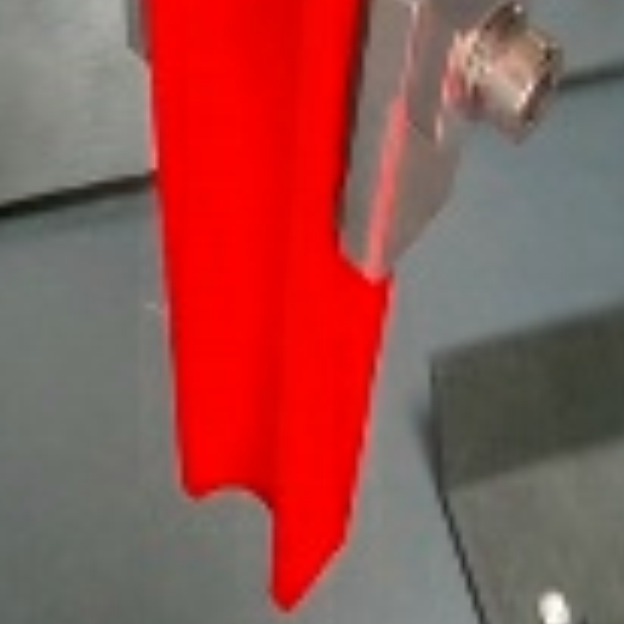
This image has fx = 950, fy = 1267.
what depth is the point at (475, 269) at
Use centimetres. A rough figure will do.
43cm
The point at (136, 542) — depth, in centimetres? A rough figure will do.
35cm
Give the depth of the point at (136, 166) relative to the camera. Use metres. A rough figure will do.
0.43m
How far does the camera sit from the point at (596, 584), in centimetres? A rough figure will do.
35cm
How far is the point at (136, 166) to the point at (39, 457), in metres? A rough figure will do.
0.11m
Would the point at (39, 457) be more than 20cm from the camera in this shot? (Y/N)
Y
